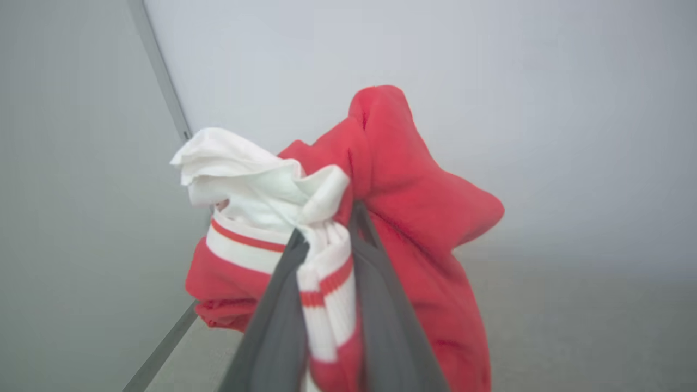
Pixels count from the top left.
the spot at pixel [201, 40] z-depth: 51 centimeters
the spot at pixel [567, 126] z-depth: 40 centimeters
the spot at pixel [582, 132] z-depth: 40 centimeters
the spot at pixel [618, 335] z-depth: 29 centimeters
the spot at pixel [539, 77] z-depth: 38 centimeters
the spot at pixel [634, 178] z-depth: 41 centimeters
